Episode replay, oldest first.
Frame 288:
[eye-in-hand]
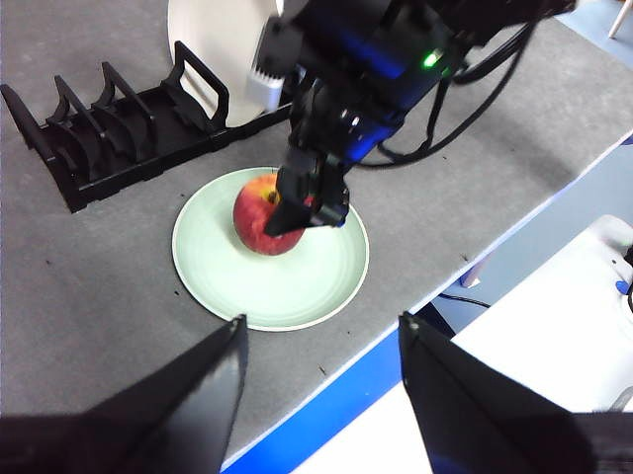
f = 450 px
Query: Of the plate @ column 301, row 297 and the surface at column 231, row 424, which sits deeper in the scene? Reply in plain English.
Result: The plate @ column 301, row 297 is the farther one.
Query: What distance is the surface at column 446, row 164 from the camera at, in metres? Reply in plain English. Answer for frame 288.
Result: Its depth is about 0.603 m.
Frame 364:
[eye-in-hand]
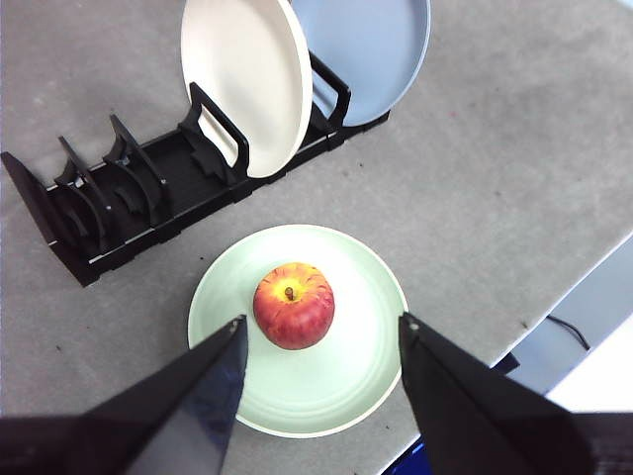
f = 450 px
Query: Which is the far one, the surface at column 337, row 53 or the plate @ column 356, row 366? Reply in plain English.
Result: the surface at column 337, row 53
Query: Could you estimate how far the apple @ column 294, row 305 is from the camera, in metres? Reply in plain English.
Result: I'd say 0.364 m.
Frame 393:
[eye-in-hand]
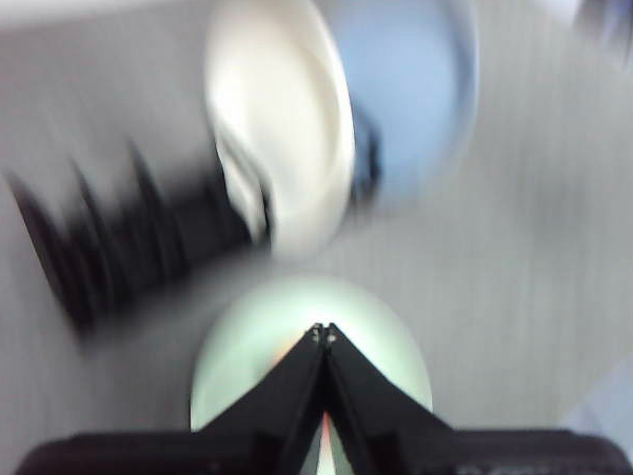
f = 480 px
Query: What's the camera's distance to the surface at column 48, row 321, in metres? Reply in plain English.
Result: Around 0.436 m.
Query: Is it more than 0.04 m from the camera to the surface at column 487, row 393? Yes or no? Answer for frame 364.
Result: yes
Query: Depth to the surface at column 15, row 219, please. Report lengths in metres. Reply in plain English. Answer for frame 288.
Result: Roughly 0.451 m.
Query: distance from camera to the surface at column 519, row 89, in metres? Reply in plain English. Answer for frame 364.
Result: I'd estimate 0.627 m.
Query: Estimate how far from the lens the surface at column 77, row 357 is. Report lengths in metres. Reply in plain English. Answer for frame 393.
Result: I'd say 0.421 m.
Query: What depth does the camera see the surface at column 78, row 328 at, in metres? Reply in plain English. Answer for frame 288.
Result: About 0.404 m from the camera.
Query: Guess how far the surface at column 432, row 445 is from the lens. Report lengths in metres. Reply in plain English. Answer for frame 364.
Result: I'd say 0.109 m.
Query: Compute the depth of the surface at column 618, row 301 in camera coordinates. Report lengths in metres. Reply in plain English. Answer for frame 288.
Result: I'd estimate 0.524 m.
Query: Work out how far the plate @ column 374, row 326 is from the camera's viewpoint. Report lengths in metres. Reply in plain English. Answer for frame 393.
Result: Roughly 0.481 m from the viewpoint.
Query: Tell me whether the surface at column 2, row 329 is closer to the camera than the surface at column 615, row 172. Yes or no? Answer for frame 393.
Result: yes
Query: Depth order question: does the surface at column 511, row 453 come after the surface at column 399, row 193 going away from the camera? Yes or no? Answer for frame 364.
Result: no
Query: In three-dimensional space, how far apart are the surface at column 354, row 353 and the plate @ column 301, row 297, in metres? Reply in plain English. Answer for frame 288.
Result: That's roughly 0.075 m.
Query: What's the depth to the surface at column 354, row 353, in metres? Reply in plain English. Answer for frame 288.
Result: The surface at column 354, row 353 sits about 0.432 m away.
